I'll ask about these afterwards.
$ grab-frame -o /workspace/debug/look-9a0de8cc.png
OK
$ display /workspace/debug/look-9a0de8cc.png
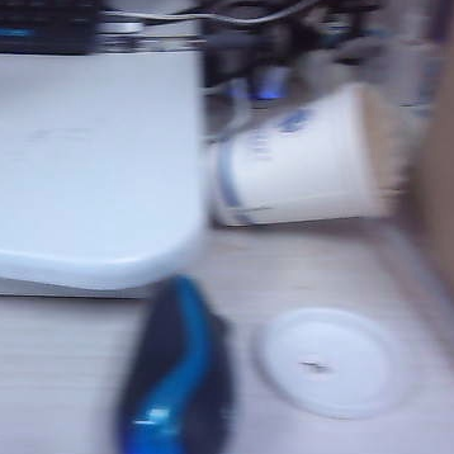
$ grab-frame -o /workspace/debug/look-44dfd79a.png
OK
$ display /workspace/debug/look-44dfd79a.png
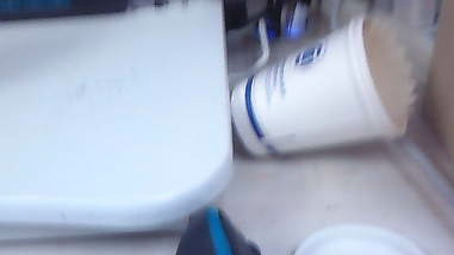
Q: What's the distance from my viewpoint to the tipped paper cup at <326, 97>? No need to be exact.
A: 31 cm
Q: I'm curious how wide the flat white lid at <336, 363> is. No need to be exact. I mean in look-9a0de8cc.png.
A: 7 cm
